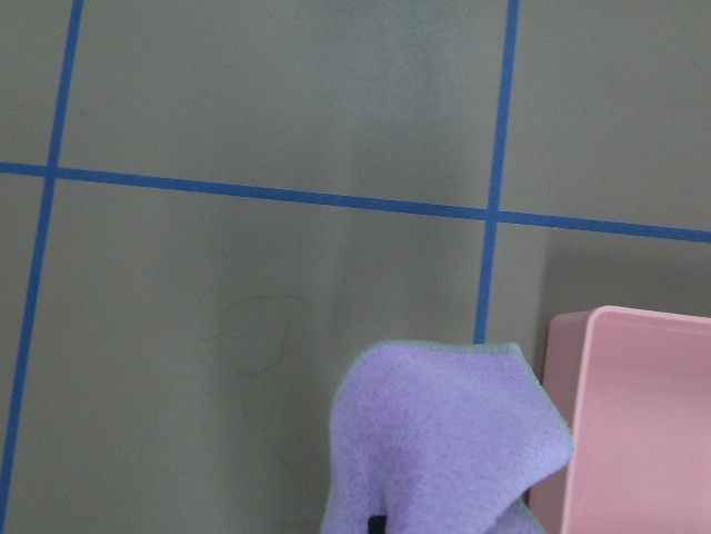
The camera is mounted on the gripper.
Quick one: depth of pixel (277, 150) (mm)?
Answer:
About 475 mm.
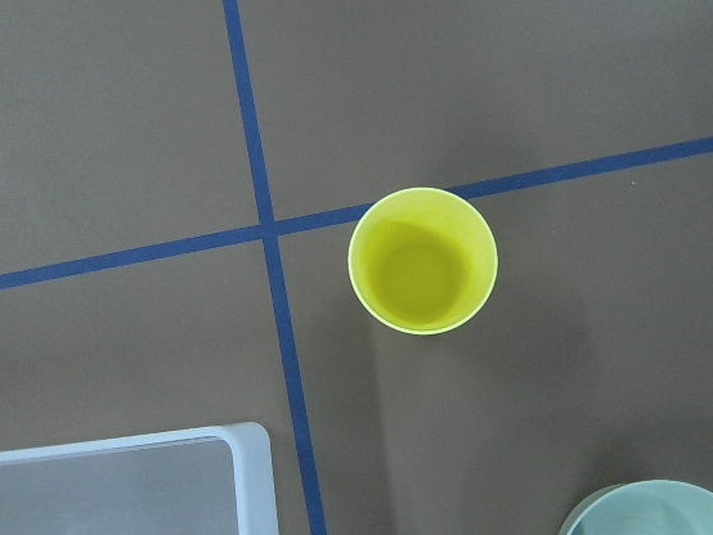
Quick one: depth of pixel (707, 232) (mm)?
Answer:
About 376 mm.
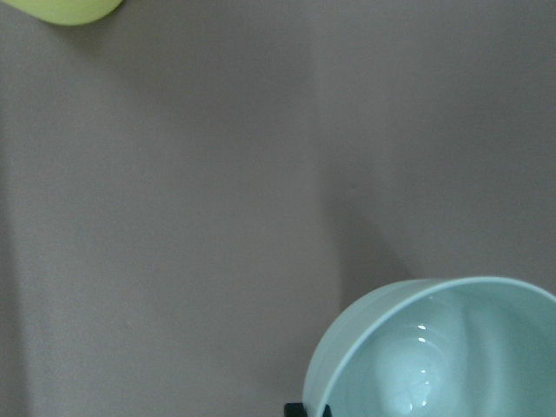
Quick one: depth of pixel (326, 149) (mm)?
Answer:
About 189 mm.
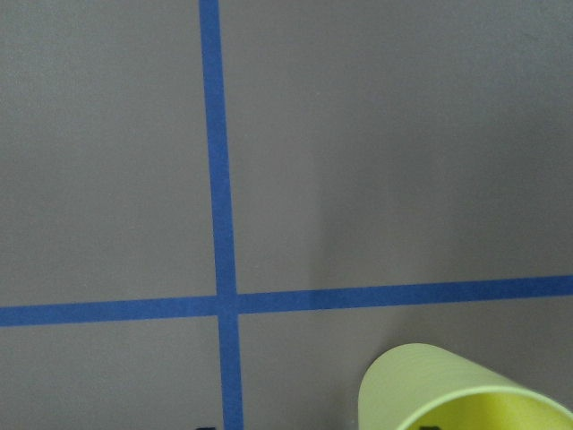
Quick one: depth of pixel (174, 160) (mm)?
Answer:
About 209 mm.
